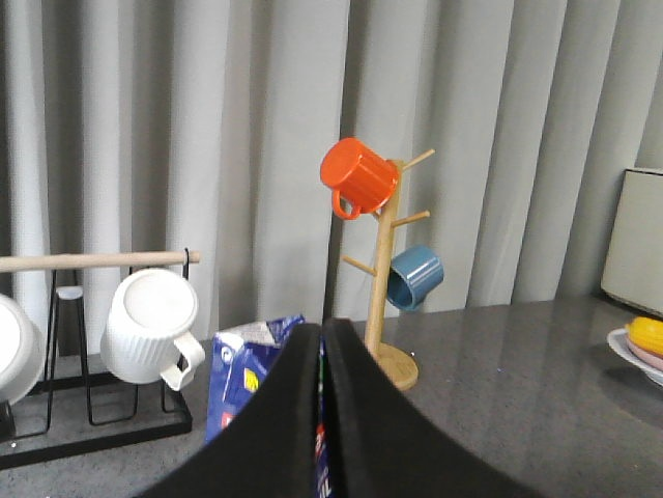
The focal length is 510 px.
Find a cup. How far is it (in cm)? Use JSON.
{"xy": [357, 175], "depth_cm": 57.0}
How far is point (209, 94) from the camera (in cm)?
62.4
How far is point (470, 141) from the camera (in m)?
0.854
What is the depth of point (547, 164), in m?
0.992
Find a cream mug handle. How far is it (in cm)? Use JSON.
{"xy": [176, 378], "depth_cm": 50.5}
